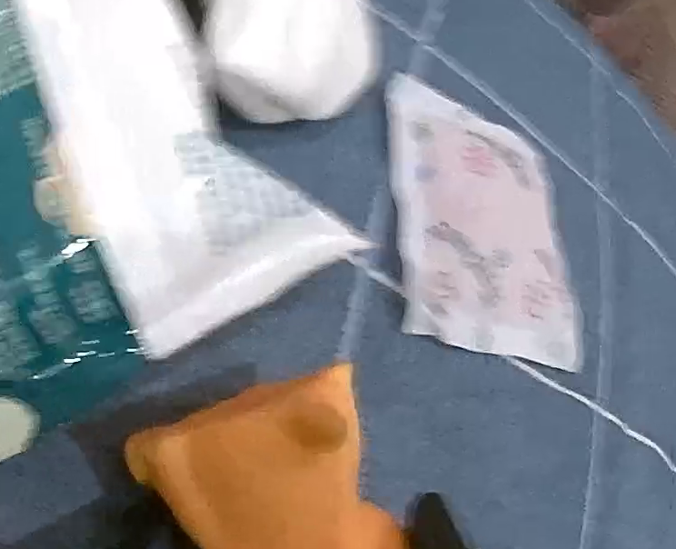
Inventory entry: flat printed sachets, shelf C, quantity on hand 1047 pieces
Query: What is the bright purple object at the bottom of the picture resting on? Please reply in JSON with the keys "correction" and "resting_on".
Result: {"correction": "The object at the bottom is orange, not purple.", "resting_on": "a blue surface with pale lines"}
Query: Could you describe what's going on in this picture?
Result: Several items lie on a blue surface crossed by pale lines, seen in a slightly blurry close-up. There is a teal and white packet, a flat pale sachet with printing, a rounded white object and an orange object. A dark shape pokes in at the bottom edge.
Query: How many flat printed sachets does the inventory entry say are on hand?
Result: The entry lists 1047 pieces on hand.
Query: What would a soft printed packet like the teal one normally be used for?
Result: A packet like that is normally used to hold and protect a product until it is needed.
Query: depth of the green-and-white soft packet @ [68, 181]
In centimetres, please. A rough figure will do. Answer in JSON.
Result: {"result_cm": 11}
